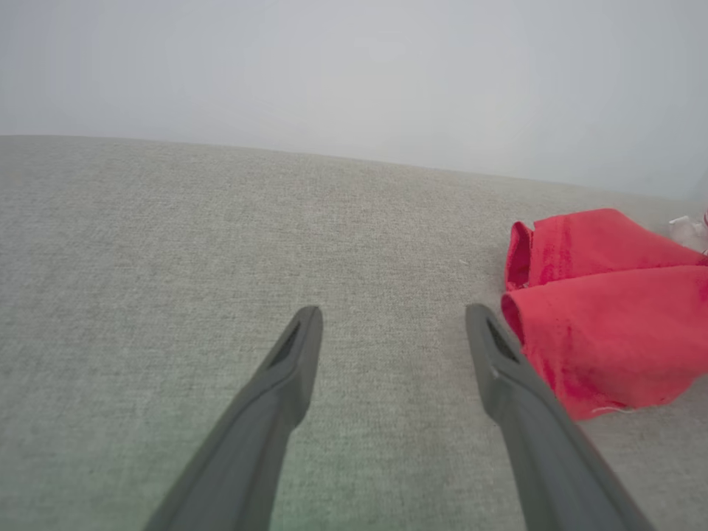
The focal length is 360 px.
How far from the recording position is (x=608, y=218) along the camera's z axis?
179mm

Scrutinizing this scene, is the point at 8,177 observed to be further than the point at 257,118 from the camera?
No

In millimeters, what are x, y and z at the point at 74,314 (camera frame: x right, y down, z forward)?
(-118, 21, 164)

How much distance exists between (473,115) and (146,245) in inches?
16.34

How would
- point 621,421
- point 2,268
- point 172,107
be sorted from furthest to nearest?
point 172,107 > point 2,268 > point 621,421

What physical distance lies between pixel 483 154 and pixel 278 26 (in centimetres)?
30.3

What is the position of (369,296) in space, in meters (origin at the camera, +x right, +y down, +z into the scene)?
(0.008, 0.015, 0.175)

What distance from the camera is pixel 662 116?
18.14 inches

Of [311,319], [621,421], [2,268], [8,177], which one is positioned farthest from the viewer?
[8,177]

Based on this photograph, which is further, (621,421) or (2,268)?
(2,268)

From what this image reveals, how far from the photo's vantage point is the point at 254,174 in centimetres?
26.7

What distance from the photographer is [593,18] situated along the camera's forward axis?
14.98 inches

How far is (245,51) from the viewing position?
400 millimetres

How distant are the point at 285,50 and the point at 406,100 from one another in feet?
0.494

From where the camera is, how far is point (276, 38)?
393 mm

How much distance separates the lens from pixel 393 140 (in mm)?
475

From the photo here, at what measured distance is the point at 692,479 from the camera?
11.8 cm

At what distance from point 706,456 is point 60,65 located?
610mm

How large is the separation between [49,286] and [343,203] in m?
0.154

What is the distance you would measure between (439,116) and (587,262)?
0.348 metres

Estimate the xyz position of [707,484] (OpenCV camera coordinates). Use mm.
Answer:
(133, 84, 116)

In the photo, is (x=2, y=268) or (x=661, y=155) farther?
(x=661, y=155)

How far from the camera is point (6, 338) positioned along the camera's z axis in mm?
156
